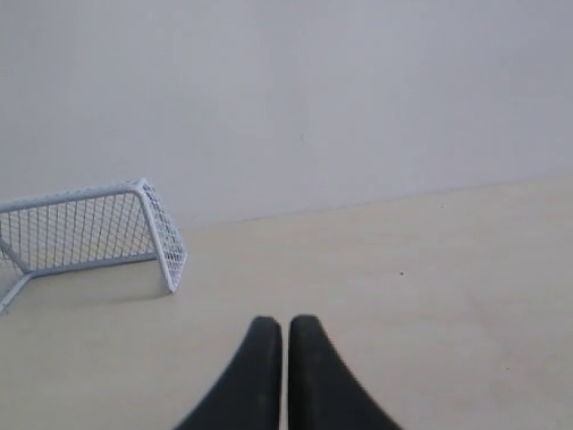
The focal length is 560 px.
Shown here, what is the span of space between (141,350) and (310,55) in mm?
357

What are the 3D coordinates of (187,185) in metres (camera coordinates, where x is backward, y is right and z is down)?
(-0.704, -0.124, -0.037)

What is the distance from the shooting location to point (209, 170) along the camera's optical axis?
2.275ft

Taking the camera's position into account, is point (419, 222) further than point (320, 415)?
Yes

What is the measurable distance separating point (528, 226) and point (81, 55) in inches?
20.54

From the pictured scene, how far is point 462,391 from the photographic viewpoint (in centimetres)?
39.7

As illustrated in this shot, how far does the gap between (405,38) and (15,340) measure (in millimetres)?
511

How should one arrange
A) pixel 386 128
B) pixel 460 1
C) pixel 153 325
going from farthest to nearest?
1. pixel 386 128
2. pixel 460 1
3. pixel 153 325

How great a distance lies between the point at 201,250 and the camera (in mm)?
670

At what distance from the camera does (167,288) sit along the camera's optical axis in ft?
1.976

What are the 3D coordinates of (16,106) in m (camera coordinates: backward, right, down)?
(-0.660, -0.316, -0.128)

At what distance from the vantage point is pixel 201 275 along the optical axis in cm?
61.5

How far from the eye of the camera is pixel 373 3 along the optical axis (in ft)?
1.950

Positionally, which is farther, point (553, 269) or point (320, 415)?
point (553, 269)

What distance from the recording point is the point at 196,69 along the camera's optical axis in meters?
0.633

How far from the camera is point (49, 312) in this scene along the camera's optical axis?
601mm

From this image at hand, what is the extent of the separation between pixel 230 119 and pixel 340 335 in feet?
0.997
